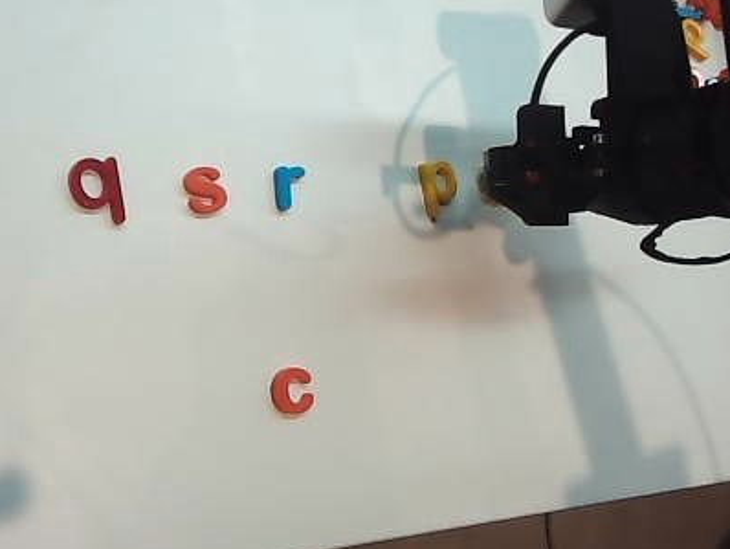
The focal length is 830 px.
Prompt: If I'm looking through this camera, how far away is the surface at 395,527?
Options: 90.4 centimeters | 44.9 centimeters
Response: 44.9 centimeters

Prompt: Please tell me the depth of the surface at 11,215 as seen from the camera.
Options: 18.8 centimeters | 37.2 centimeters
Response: 37.2 centimeters

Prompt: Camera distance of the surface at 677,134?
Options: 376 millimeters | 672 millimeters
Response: 376 millimeters

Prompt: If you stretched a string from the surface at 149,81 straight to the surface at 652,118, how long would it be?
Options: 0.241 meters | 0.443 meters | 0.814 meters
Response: 0.241 meters

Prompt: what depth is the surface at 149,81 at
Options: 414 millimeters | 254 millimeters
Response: 414 millimeters

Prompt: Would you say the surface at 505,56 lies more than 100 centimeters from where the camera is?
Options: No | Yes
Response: No

